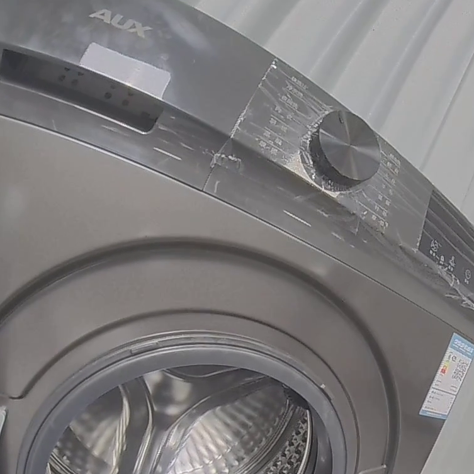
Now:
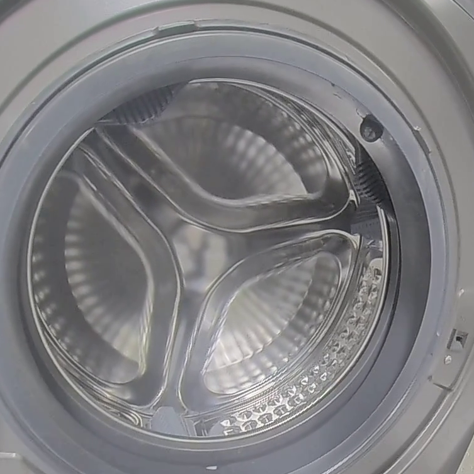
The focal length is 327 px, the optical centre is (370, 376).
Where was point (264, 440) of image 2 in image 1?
out of view
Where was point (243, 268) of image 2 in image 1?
[204, 404]
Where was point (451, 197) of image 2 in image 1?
[351, 418]
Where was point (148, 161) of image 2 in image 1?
hidden
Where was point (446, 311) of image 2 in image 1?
out of view
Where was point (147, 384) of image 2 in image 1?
out of view
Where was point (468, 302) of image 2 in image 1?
out of view
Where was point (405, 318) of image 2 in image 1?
out of view
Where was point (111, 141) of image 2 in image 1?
hidden
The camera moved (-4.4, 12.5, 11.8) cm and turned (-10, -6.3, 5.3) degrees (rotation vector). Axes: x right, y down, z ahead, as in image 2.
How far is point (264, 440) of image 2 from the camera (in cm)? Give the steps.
Same point in image 1: out of view, so can't triangulate
Depth ≈ 30.5 cm
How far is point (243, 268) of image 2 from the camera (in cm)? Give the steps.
Same point in image 1: (204, 404)
Lens distortion: too large to triangulate
Depth ≈ 43.0 cm
